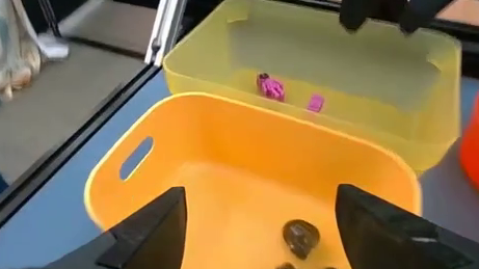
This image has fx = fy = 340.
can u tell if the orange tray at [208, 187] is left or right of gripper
Measured against the claw, the orange tray at [208, 187] lies left.
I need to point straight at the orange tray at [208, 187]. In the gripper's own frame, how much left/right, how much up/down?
In the end effector's frame, pointing the fingers straight at the orange tray at [208, 187] calls for a shift of 0.024 metres left and 0.052 metres down.
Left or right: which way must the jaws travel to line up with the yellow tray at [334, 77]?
The yellow tray at [334, 77] is positioned to the gripper's right.
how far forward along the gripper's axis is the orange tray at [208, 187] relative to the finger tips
The approach-axis offset between the TCP and the orange tray at [208, 187] is 0.114 metres.
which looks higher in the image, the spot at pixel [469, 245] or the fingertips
The fingertips are higher in the image.
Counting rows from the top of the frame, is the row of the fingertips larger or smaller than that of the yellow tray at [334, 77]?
The row number is larger for the fingertips.
